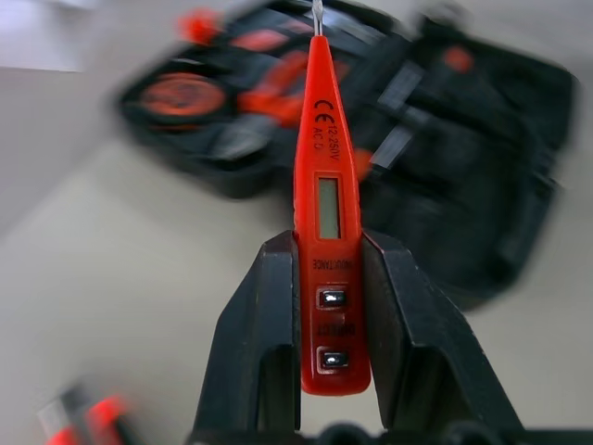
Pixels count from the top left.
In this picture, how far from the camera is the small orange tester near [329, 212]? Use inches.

4 inches

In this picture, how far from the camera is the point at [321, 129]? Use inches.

4 inches

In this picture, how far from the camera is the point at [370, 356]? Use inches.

3 inches

